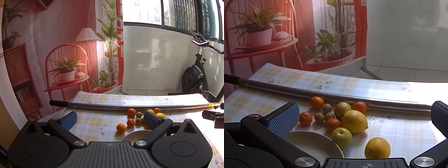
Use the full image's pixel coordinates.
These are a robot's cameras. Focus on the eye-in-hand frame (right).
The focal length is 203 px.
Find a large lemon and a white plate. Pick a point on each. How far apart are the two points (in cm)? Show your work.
Large lemon: pixel (354, 121), depth ≈ 45.5 cm
White plate: pixel (316, 143), depth ≈ 42.2 cm
Offset in the image plane ≈ 10.0 cm
Depth offset = 45.5 - 42.2 = 3.3 cm
Distance = sqrt(offset in the image plane^2 + depth offset^2) = sqrt(10.0^2 + 3.3^2) = 10.5 cm
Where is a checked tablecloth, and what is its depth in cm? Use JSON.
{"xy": [396, 126], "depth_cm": 49.1}
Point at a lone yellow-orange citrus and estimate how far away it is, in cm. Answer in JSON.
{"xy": [377, 148], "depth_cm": 37.3}
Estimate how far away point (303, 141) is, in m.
0.42
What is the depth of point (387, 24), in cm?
155.9
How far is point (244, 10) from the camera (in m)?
0.90
